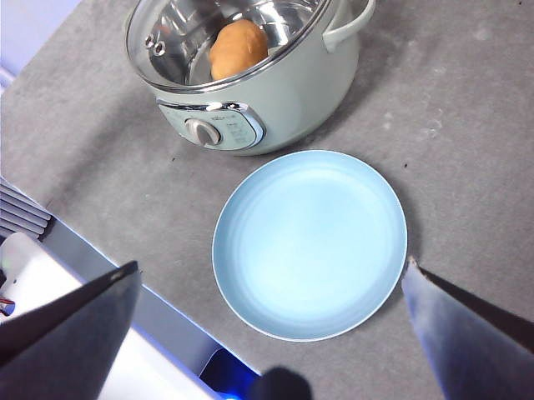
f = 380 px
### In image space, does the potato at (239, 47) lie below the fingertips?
No.

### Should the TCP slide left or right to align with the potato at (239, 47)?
left

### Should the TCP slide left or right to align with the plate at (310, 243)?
right

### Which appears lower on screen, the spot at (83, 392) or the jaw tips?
The spot at (83, 392) is lower in the image.

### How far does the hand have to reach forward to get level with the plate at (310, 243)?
9.2 in in the pointing direction.

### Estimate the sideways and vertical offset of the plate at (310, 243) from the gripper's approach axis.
Shift 1.6 in to the right and 4.5 in down.

